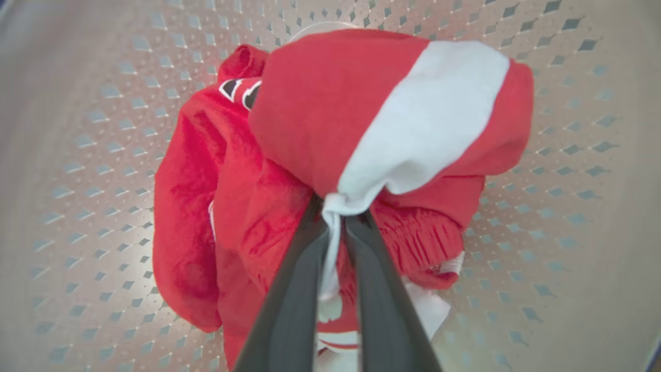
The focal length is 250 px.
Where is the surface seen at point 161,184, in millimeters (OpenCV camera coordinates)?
(-88, 3, 130)

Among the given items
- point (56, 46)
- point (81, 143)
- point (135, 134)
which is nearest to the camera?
point (56, 46)

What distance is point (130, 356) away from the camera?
0.405 ft

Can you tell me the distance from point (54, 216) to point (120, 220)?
0.107ft

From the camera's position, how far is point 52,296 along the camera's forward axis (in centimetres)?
10.5

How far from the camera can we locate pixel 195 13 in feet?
0.381

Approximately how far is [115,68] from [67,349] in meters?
0.129

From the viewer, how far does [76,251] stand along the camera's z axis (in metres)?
0.113

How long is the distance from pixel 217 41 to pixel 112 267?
0.137m

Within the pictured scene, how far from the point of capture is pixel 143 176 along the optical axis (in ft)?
0.441

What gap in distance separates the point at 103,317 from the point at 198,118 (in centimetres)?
11.5

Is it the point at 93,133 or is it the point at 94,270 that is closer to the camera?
the point at 93,133

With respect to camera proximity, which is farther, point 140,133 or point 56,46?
point 140,133

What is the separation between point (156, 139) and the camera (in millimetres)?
132

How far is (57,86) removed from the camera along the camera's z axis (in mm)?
83

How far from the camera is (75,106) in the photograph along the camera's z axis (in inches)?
3.59

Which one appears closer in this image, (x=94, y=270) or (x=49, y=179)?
(x=49, y=179)

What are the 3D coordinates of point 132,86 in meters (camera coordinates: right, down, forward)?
(-0.087, -0.041, 0.108)

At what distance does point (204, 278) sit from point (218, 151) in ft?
0.229

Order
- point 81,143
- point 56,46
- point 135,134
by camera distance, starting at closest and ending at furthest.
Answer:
point 56,46
point 81,143
point 135,134

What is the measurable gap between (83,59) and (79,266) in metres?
0.096

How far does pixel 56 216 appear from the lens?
99 mm

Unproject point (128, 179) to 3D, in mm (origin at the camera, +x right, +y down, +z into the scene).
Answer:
(-103, 0, 126)
